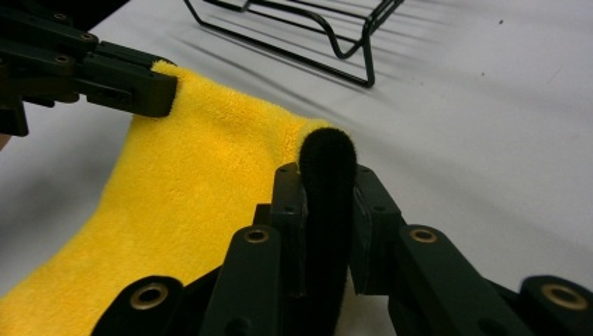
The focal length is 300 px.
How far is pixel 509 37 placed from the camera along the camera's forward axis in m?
0.175

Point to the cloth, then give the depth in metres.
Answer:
(203, 174), 0.166 metres

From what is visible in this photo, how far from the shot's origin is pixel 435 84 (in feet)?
0.564

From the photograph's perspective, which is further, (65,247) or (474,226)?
(65,247)

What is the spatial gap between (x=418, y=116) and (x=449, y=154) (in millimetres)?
28

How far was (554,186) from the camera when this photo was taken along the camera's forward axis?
0.413 ft

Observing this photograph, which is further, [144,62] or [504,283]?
[144,62]

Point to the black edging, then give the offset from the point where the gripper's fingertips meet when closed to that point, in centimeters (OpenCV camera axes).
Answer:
(326, 160), offset (-0.1, -1.0, -3.0)

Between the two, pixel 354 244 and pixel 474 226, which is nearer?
pixel 354 244

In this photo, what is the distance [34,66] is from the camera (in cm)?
12.8

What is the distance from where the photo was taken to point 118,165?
183 millimetres

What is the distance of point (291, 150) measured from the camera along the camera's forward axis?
13.5 centimetres

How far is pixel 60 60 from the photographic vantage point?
0.436 ft

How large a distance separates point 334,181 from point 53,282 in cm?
17.0

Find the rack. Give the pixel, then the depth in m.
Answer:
(315, 28), 0.232 m

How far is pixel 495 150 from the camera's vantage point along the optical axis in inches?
5.57

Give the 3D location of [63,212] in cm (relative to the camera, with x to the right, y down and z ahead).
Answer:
(-15.8, 3.0, 20.5)

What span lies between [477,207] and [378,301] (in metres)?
0.059

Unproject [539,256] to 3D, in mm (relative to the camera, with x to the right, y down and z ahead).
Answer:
(93, 34, 114)

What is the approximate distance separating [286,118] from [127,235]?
110 millimetres
